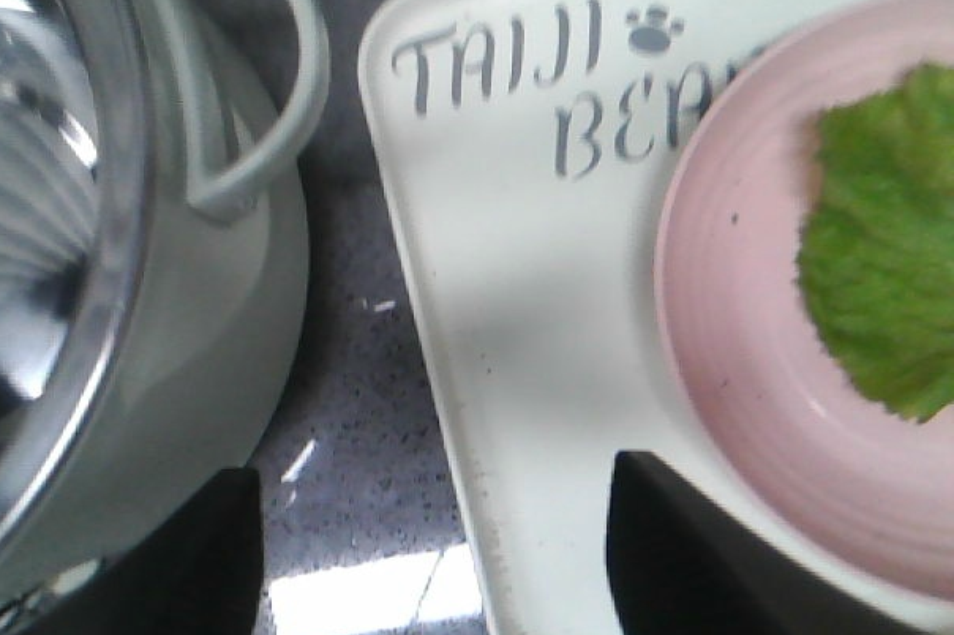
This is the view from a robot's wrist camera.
<question>Determine if the end effector, advanced 10 in along its pointing direction, would still be short of the tray. (Y/N)</question>
<answer>N.</answer>
<question>Determine if the end effector, advanced 12 in along its pointing direction, would still be short of the pink plate. (Y/N)</question>
<answer>N.</answer>
<question>Left or right: where is the tray relative to the jaws?</question>
<answer>Right.</answer>
<question>From the wrist camera view, is the pink plate on the gripper's left side? (Y/N)</question>
<answer>N.</answer>
